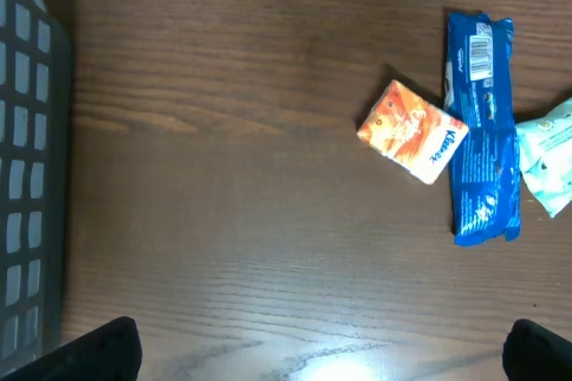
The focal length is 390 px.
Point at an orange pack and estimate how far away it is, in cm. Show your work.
Location: (411, 130)
Endpoints: (373, 106), (451, 157)
Apparent span = sqrt((451 - 373)**2 + (157 - 106)**2) = 93 px
True span ~ 7.3 cm
Depth = focal length * true span / apparent span = 390 * 7.3 / 93 = 30.6 cm
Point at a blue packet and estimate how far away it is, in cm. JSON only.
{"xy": [482, 131], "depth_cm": 29.8}
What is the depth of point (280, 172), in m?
0.331
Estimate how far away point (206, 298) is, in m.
0.335
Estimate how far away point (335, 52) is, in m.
0.328
